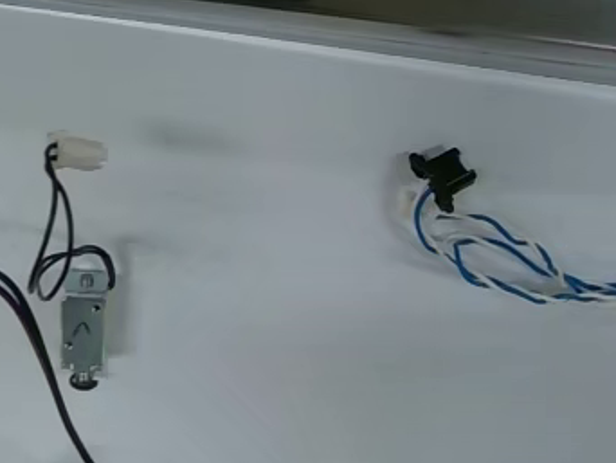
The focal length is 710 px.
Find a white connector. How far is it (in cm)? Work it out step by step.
Location: (72, 154)
Edge pixels: (59, 150), (107, 154)
Apparent size = √((107 − 59)² + (154 − 150)²) = 48 px
Physical size ≈ 1.0 cm
Depth = focal length × physical size / apparent size = 710 × 1.0 / 48 = 14.8 cm
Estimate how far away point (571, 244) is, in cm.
17.1
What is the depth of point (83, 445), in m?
0.186
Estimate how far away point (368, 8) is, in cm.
11.7
